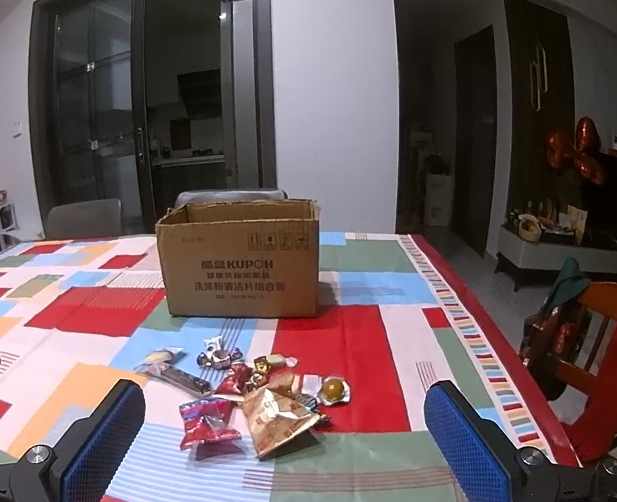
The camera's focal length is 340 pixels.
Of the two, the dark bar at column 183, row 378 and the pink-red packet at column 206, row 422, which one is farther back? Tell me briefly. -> The dark bar sits farther back.
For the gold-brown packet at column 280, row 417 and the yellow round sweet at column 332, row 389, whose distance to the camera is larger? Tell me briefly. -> The farther one is the yellow round sweet.
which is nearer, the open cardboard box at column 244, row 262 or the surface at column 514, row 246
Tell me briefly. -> Should be the open cardboard box at column 244, row 262.
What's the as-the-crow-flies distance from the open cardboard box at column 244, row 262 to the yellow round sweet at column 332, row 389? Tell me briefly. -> Around 8.4 inches.
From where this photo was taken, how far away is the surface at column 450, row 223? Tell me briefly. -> Around 142.3 inches.
